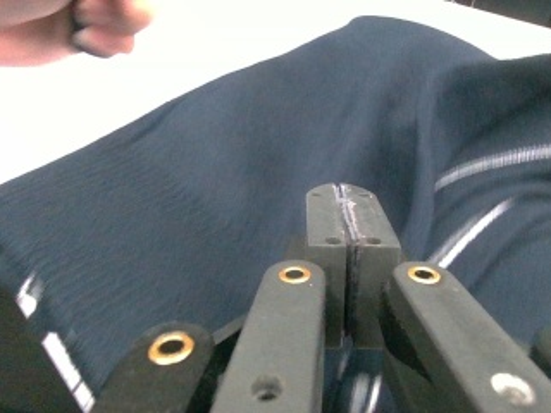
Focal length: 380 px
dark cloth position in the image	(x=288, y=172)
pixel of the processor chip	no processor chip visible
